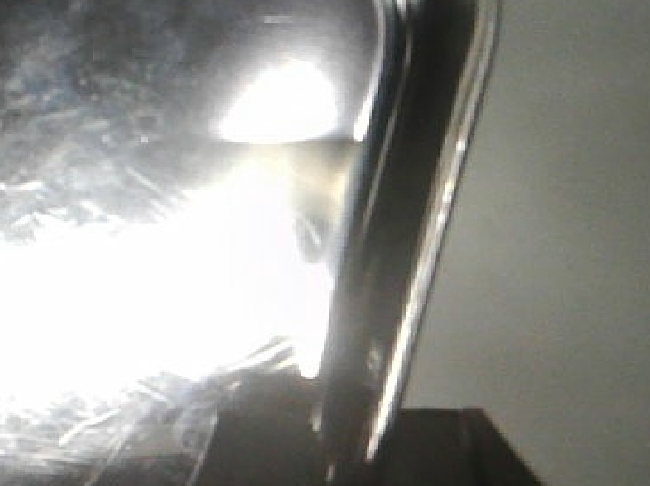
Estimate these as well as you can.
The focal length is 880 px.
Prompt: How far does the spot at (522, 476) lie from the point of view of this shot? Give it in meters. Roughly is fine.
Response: 0.10 meters

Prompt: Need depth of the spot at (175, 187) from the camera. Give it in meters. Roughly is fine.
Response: 0.15 meters

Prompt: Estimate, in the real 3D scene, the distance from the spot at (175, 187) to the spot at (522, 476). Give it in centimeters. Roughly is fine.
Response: 8 centimeters

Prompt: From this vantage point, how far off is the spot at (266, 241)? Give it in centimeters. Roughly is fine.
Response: 14 centimeters

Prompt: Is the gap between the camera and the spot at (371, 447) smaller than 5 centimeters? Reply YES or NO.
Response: NO

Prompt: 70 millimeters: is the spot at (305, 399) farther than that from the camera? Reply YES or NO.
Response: YES

